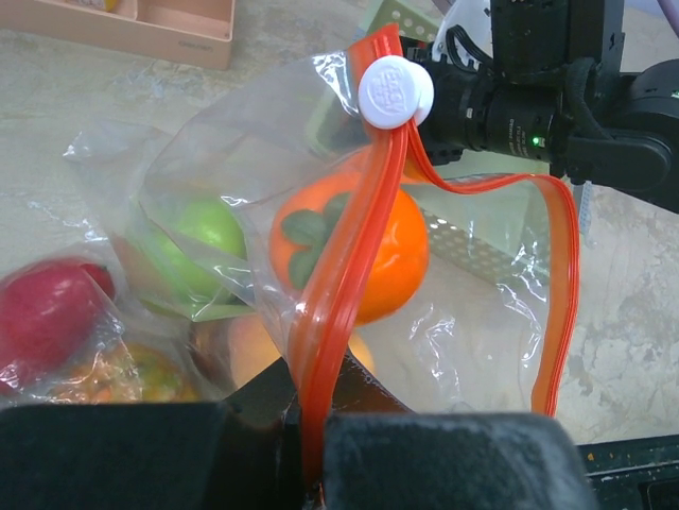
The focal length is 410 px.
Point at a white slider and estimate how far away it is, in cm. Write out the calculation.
Position in the image: (395, 94)
Edge pixels: (395, 55), (395, 128)
Apparent span = 128 - 55 = 73 px
True span ~ 1.4 cm
Depth = focal length * true span / apparent span = 410 * 1.4 / 73 = 7.9 cm
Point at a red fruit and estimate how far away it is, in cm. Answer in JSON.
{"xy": [48, 318], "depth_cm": 25.0}
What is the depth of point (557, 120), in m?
0.27
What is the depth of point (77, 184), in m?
0.35
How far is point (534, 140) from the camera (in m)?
0.28
